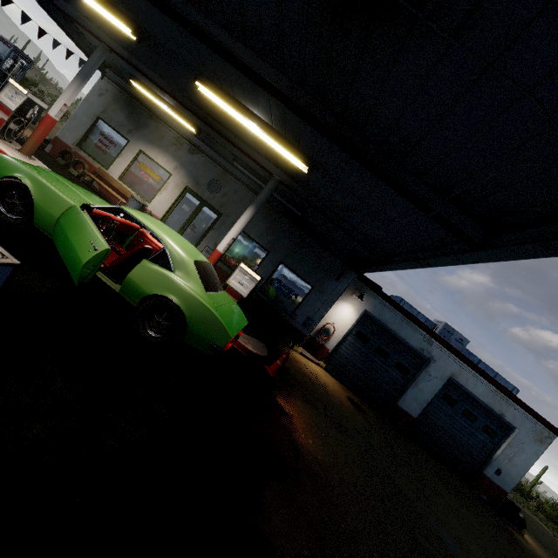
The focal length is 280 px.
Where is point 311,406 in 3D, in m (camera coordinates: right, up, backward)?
(0.83, -3.23, -7.05)

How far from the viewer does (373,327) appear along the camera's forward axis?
1230 cm

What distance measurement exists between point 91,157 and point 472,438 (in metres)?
20.2

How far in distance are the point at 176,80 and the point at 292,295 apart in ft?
25.7

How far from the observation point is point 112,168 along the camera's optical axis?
38.4ft

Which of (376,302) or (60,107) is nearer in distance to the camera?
(60,107)

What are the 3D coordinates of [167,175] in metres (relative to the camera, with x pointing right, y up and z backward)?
(-4.64, 4.32, -11.66)

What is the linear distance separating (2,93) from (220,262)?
7.80m

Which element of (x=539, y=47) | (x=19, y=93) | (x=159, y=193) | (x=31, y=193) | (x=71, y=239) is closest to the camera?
(x=539, y=47)

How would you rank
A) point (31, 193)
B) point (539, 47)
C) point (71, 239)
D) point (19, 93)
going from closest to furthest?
point (539, 47) → point (71, 239) → point (31, 193) → point (19, 93)

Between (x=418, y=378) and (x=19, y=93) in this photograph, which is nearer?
(x=19, y=93)

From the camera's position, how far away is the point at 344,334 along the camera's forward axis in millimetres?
12180

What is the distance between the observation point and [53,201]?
14.3ft

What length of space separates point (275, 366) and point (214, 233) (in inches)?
257

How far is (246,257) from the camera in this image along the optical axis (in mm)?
11516

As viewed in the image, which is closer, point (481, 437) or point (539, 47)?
point (539, 47)

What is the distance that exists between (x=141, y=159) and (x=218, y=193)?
357 cm

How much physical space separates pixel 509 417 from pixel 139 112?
20228 mm

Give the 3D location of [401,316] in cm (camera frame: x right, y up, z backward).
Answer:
(531, -161, -1209)

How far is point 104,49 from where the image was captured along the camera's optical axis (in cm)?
791

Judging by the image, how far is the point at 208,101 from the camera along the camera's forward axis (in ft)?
22.1

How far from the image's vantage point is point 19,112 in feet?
25.3

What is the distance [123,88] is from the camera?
11438mm
